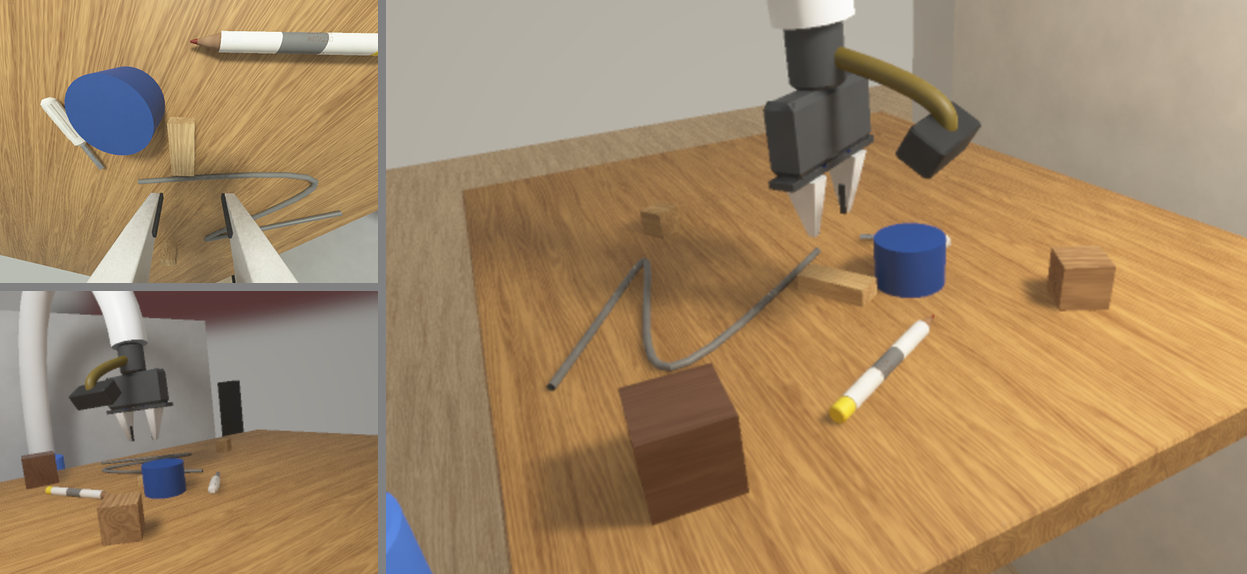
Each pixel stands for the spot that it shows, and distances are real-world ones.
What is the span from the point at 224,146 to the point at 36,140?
0.206 meters

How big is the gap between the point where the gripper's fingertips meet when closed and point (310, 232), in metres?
0.253

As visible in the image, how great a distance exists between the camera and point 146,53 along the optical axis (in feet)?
0.374

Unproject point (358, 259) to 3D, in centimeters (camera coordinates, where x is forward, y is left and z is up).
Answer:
(34.4, -39.4, -27.5)

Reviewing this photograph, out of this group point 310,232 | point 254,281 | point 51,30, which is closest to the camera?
point 254,281

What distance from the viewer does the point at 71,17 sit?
105 millimetres

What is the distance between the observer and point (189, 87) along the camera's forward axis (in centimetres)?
12.6

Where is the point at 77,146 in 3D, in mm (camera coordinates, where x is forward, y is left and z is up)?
(166, 125, -6)

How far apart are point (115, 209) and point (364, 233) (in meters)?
0.559

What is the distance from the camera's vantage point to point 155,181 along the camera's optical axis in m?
0.180

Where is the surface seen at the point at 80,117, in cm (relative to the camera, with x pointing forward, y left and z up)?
(10.0, 7.4, 1.6)

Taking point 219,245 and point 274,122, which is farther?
point 219,245

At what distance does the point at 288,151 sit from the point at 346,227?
0.439 meters

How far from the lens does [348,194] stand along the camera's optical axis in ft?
0.600

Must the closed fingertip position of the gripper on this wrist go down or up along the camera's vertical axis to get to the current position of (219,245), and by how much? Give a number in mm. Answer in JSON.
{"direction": "down", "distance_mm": 153}

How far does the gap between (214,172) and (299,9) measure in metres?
0.151

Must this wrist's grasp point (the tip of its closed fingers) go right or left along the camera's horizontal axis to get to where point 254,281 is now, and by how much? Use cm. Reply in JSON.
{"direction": "right", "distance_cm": 2.1}

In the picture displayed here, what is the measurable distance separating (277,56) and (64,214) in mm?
350

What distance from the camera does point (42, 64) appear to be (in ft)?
0.401

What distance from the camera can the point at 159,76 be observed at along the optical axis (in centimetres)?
12.2

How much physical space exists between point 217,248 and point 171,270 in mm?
157

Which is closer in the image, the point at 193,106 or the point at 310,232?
the point at 193,106

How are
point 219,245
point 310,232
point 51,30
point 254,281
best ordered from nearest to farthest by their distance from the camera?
point 254,281 < point 51,30 < point 310,232 < point 219,245

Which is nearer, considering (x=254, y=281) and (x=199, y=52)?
(x=254, y=281)

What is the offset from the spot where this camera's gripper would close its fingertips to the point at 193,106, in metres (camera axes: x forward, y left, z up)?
(0.037, -0.002, 0.067)

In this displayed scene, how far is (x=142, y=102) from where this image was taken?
0.093 meters

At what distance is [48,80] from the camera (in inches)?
5.07
